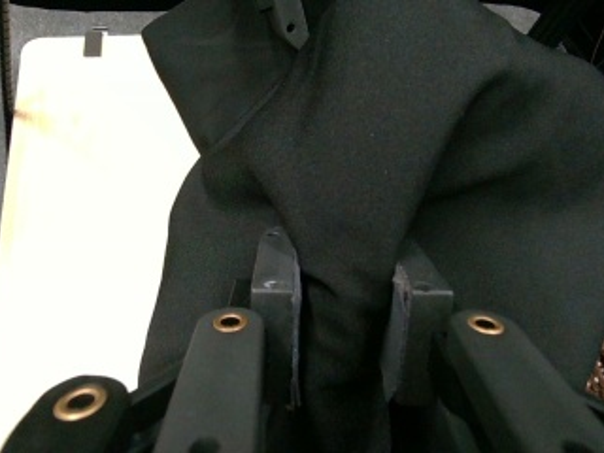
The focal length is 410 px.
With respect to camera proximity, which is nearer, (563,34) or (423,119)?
(423,119)

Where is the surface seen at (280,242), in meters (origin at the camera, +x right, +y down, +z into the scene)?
(-0.005, 0.004, 0.096)

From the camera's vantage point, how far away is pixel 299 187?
0.306ft

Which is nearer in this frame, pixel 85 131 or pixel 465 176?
pixel 465 176

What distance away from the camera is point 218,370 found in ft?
0.20

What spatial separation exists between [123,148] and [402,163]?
458 millimetres

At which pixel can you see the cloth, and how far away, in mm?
(419, 133), 86 mm

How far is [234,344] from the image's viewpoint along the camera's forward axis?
65 millimetres

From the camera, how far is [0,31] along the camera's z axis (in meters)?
0.49

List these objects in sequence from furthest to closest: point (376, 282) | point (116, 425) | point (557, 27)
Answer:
point (557, 27)
point (376, 282)
point (116, 425)

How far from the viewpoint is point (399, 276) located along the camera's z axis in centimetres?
8.4

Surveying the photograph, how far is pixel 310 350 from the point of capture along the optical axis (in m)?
0.09

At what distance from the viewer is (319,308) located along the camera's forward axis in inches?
3.53

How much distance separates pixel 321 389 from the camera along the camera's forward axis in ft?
0.29

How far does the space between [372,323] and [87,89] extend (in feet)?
1.77

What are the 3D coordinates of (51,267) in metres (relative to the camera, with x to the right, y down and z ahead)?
(-0.250, 0.041, 0.403)

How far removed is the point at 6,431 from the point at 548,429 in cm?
42.8

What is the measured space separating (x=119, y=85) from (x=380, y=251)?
0.53 metres
